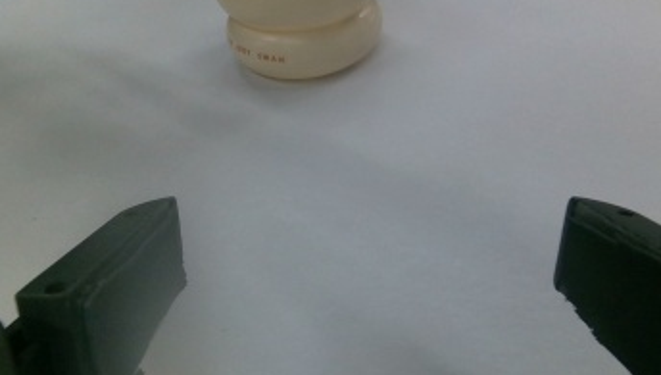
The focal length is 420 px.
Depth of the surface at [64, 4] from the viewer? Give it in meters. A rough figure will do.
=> Around 0.39 m
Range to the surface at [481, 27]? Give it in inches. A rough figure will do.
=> Around 11 in
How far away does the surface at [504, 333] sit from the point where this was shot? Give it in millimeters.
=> Around 144 mm
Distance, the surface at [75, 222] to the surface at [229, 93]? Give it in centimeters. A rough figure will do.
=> Around 11 cm
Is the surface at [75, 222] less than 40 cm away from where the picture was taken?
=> Yep
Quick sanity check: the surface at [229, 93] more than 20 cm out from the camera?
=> Yep
